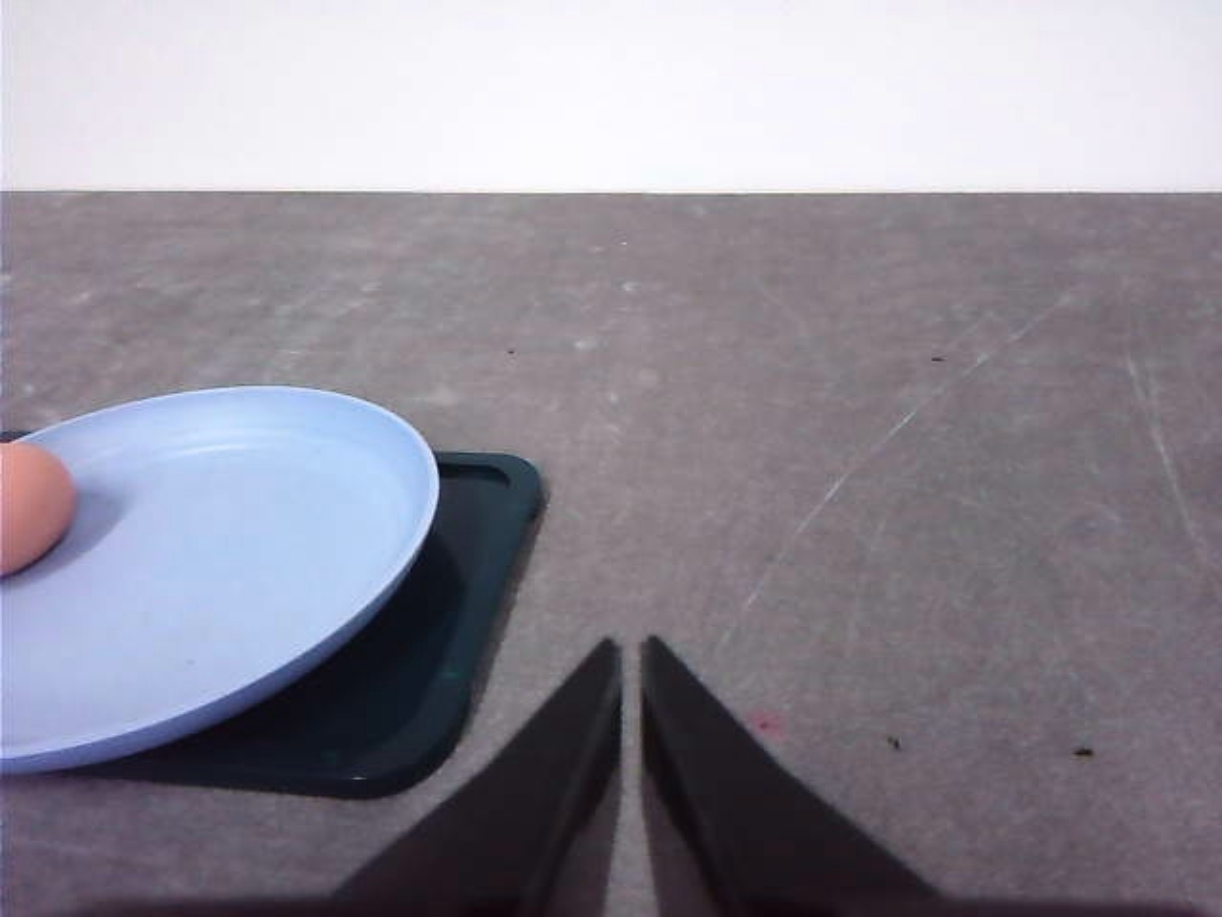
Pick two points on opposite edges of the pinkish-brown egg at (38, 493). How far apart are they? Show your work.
True size ≈ 4.2 cm
Edge pixels: (38, 447), (38, 556)
Size in the image = 556 - 447 = 109 px
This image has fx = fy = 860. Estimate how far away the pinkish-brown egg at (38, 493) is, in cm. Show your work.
Depth = focal length × true size / size in the image = 860 × 4.2 / 109 = 33.1 cm
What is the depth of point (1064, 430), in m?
0.391
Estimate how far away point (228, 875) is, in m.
0.224
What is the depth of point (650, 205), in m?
0.684
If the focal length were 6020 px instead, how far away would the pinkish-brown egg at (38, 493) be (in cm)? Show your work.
Depth = focal length × true size / size in the image = 6020 × 4.2 / 109 = 232.0 cm
